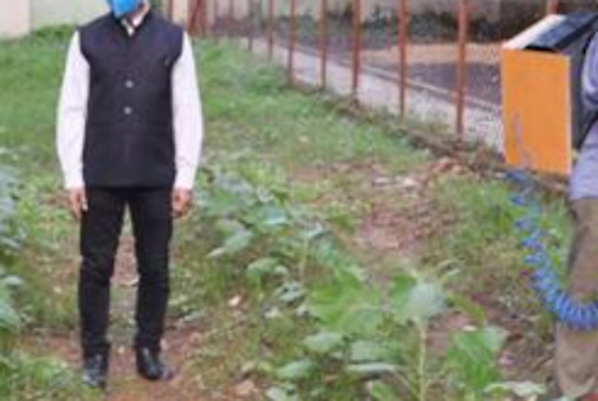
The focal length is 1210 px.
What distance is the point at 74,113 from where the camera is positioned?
4559 millimetres

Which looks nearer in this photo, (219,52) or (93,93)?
(93,93)

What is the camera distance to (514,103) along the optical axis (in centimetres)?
457

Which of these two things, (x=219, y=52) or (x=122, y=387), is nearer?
(x=122, y=387)

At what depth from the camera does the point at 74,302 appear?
19.6 feet

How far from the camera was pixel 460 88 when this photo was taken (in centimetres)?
926

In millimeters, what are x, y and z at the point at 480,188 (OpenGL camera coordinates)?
(1105, 75, -7746)

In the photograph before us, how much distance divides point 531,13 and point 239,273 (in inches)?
472

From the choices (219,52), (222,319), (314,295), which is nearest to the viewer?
(314,295)

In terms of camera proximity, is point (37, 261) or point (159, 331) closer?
point (159, 331)

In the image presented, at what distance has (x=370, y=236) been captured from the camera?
7221 millimetres

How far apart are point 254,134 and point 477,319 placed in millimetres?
6570

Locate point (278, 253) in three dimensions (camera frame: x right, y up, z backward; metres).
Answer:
(-0.11, -0.27, -6.10)

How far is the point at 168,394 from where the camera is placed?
488cm

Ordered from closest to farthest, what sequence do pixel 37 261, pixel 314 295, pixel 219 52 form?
pixel 314 295
pixel 37 261
pixel 219 52

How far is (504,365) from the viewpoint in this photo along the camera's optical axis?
5.15 meters

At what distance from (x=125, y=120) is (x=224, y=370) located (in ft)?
3.87

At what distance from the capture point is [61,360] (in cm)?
508

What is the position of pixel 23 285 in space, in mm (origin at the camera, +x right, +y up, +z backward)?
(-1328, -412, -5749)

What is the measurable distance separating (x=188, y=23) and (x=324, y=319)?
18.0 metres

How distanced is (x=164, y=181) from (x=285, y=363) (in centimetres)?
90

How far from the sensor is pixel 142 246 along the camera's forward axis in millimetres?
4757

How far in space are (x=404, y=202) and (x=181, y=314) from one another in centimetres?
246
